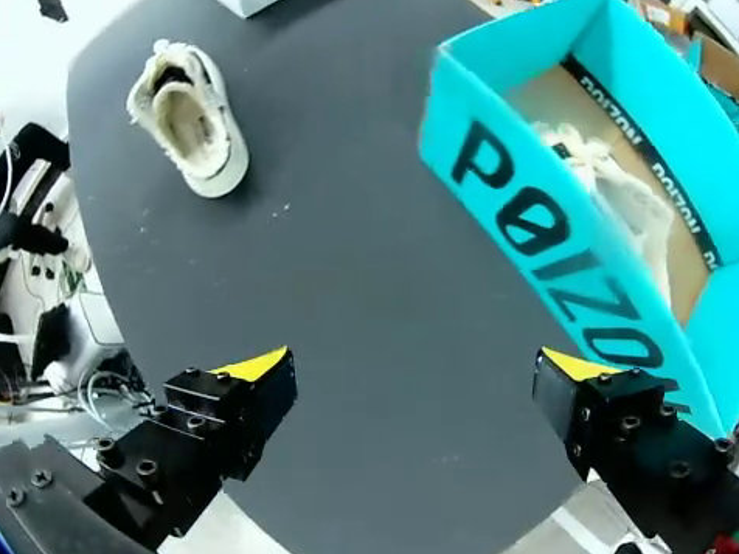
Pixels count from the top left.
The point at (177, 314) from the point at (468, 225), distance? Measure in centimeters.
32.2

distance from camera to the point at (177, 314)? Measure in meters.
0.313

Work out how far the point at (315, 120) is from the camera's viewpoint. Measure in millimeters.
336

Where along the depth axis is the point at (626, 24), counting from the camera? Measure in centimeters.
20.0

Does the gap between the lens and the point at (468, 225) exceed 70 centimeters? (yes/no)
no

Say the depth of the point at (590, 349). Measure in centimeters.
26.3

